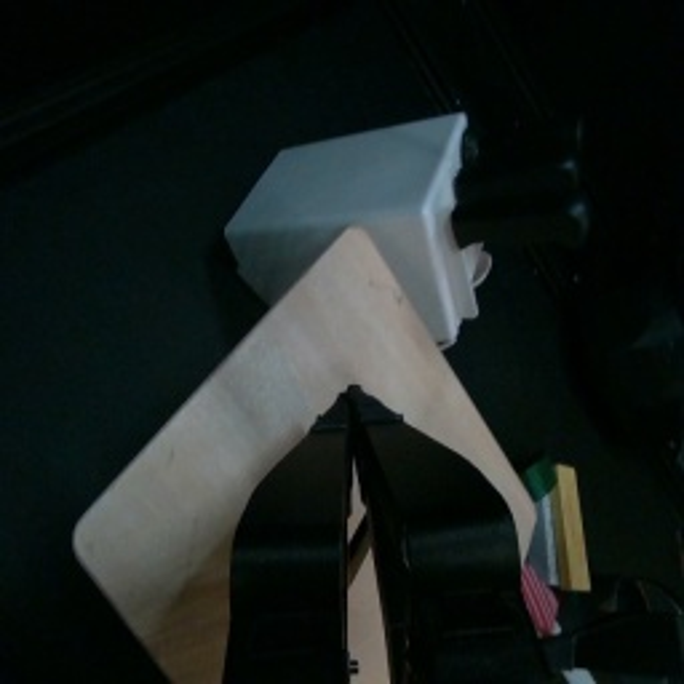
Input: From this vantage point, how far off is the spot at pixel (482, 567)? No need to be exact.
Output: 3 in
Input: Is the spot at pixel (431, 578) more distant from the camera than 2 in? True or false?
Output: true
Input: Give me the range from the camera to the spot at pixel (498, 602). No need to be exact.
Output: 3 in
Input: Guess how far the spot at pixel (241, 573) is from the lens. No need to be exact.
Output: 3 in
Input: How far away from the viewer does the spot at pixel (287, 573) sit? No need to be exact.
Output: 3 in
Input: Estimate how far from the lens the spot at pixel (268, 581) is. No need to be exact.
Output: 3 in
